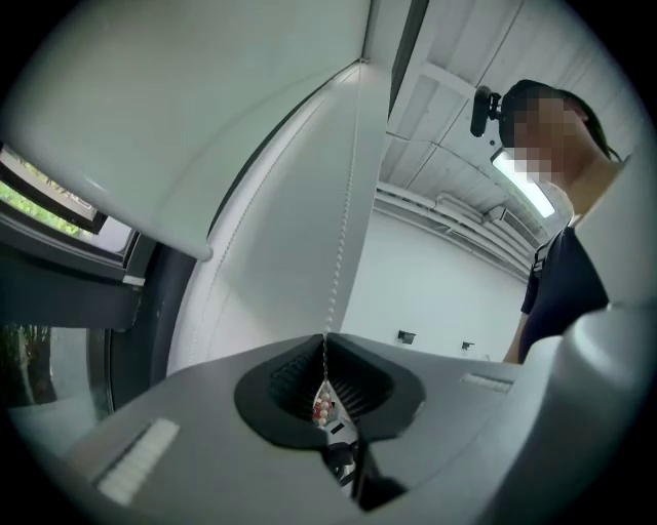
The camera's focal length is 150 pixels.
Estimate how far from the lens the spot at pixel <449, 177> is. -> 56.3 in
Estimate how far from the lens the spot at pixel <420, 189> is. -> 70.0 in
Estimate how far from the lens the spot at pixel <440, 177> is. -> 58.4 in
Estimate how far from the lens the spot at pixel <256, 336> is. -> 7.2 in
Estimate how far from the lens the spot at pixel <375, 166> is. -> 9.9 in
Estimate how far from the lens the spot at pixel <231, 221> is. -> 8.6 in
